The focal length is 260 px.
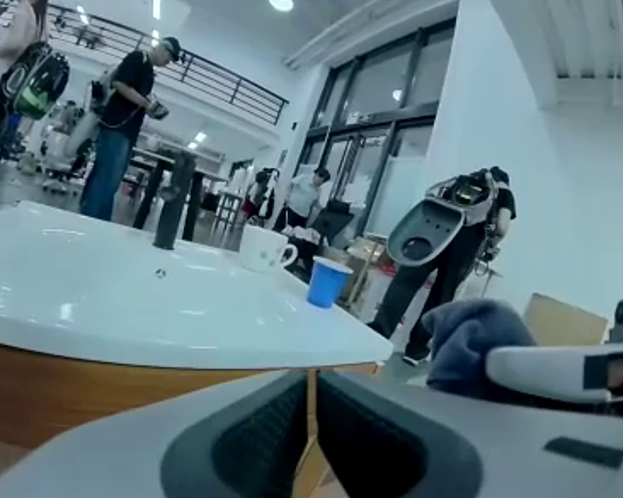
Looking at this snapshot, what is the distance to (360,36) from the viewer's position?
158.82 inches

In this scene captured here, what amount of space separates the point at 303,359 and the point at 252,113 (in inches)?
240.29

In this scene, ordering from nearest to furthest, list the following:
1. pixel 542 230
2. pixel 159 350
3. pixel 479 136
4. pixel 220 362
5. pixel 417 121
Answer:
pixel 159 350
pixel 220 362
pixel 542 230
pixel 479 136
pixel 417 121

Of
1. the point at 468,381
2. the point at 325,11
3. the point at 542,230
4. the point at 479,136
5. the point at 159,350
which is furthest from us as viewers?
the point at 325,11

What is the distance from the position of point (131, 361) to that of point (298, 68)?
7011 mm

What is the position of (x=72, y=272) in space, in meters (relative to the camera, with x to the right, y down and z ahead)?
(-0.270, 0.028, 0.226)

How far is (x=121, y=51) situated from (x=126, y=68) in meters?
3.869

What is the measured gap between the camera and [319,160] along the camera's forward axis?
4726 mm

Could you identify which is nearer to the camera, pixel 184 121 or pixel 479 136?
pixel 479 136

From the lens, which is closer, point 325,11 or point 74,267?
point 74,267

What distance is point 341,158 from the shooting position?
4.262 metres

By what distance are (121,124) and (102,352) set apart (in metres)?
1.986

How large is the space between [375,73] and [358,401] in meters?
5.233

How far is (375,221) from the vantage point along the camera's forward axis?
3.478m

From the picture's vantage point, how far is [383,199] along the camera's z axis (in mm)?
3440

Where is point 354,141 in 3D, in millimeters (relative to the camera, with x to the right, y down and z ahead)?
(726, -1781, 4058)

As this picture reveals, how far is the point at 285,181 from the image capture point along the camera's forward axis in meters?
5.156

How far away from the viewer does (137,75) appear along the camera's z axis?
1.409 m

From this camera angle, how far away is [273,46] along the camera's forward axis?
503.5cm

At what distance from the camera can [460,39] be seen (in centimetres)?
243.9

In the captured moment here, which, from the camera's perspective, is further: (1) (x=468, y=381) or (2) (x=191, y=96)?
(2) (x=191, y=96)

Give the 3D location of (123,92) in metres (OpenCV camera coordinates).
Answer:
(-1.306, -1.100, 1.380)

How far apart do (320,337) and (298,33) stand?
22.101 ft
